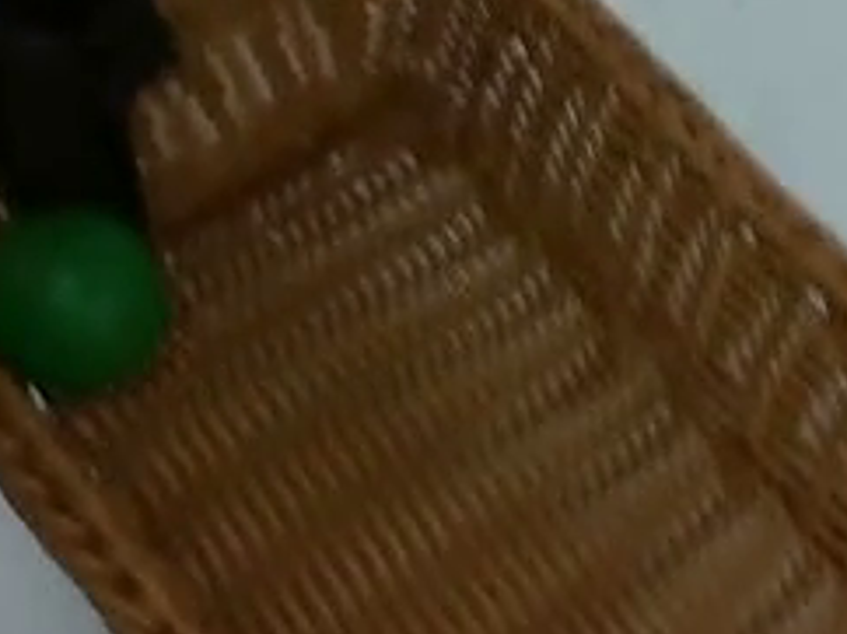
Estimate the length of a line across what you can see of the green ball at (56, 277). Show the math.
Real size ~ 4.5 cm
Opposite edges: (27, 218), (110, 384)
Apparent size = sqrt((110 - 27)**2 + (384 - 218)**2) = 186 px
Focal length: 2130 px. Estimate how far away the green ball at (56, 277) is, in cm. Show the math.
Depth = focal length * real size / apparent size = 2130 * 4.5 / 186 = 51.5 cm
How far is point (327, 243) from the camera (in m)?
0.59
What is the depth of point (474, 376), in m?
0.57
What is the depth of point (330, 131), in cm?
60.8
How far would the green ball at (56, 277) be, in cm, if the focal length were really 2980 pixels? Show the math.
Depth = focal length * real size / apparent size = 2980 * 4.5 / 186 = 72.1 cm
